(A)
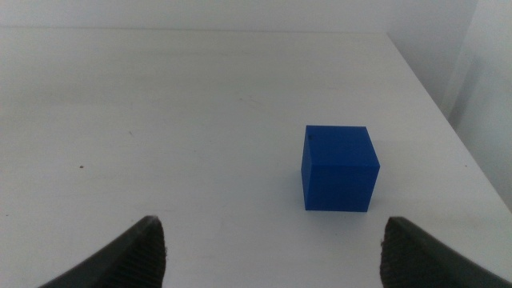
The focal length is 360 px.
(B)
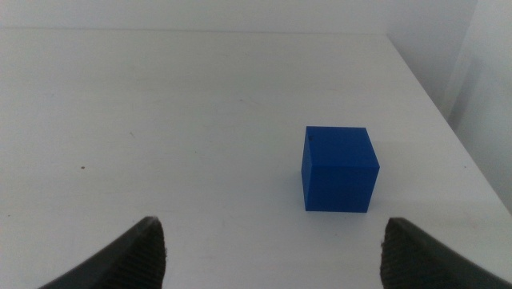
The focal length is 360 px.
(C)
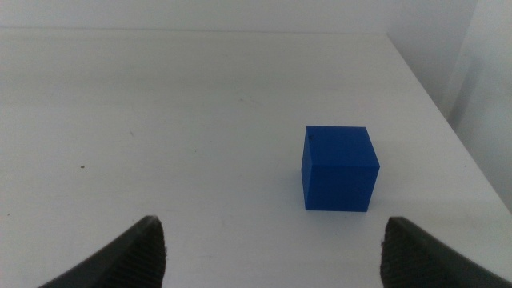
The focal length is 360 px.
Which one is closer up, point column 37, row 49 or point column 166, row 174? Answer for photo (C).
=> point column 166, row 174
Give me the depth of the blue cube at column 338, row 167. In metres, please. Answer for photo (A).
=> 0.27
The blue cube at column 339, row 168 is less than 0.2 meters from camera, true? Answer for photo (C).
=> nope
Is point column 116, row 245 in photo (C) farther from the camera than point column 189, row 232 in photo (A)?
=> nope
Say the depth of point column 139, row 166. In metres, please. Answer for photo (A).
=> 0.34
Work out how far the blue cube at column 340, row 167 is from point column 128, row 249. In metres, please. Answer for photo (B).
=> 0.20
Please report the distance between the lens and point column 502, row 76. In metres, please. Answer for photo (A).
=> 0.51
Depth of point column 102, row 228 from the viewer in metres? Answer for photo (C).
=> 0.29
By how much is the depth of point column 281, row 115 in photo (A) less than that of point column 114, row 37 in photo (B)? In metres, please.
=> 0.16
